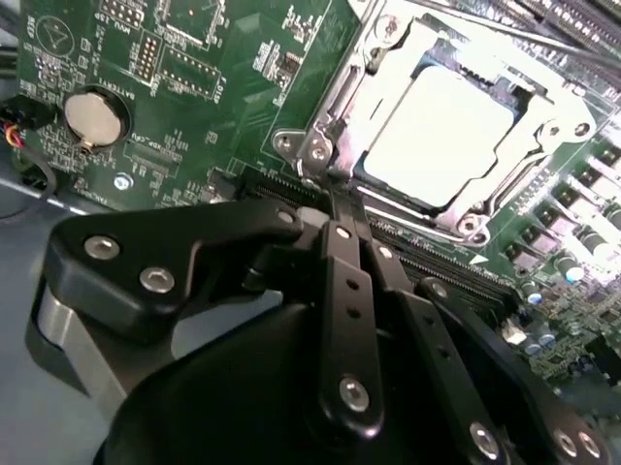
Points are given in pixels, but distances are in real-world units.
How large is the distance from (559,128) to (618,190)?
0.045 meters

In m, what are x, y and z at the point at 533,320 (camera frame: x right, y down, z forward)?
(0.100, 0.040, 0.171)

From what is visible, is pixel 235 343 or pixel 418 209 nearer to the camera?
pixel 235 343

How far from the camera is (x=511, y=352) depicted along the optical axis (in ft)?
0.341

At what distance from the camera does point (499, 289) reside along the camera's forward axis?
0.180 meters

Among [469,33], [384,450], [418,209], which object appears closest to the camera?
[384,450]

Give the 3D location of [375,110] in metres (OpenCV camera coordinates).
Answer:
(0.023, -0.041, 0.132)

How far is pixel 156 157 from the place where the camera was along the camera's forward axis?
0.152 meters

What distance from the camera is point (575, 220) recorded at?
0.508 ft

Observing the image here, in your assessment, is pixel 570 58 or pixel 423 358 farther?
pixel 570 58

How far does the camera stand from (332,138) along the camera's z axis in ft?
0.455

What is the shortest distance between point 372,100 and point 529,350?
0.157 m

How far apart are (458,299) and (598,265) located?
105 millimetres

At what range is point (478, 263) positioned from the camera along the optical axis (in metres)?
0.177

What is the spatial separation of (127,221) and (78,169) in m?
0.097

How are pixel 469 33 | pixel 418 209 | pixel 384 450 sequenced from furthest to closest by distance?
pixel 418 209 > pixel 469 33 > pixel 384 450

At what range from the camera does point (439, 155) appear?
139 mm

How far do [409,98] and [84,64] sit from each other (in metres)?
0.113

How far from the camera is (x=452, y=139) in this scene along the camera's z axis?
135mm

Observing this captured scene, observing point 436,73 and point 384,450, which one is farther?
point 436,73

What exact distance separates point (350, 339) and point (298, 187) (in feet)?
0.304

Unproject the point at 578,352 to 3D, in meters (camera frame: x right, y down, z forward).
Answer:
(0.149, 0.067, 0.210)

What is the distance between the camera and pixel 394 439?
0.067 metres
